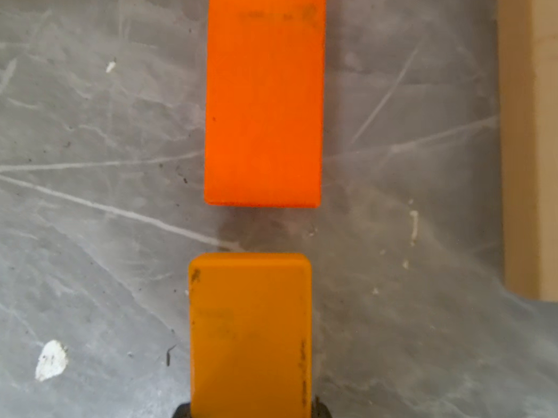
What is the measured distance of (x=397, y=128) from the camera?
104 millimetres

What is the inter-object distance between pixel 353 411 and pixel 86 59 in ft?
0.407

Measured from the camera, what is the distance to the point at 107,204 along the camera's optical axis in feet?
0.343

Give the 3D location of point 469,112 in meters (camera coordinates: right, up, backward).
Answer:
(0.051, 0.024, -0.103)

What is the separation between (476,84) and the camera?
0.103 meters

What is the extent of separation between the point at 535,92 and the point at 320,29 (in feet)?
0.167

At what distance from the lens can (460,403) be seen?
10.2 centimetres

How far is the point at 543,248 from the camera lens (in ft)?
0.289

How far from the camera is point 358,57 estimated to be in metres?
0.104

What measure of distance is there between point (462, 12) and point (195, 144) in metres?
0.080

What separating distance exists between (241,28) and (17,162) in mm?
79

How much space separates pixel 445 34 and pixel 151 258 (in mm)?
101

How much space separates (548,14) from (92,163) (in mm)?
121

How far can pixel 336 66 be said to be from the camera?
4.10 inches

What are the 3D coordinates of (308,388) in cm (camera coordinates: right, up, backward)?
(0.6, -3.8, -8.0)

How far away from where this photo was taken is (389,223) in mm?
103

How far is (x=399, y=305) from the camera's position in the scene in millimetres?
102

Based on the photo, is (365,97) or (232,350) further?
(365,97)

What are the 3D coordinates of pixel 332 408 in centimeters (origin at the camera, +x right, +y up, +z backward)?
(1.5, -5.3, -10.2)

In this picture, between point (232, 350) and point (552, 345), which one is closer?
point (232, 350)

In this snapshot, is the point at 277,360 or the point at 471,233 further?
the point at 471,233
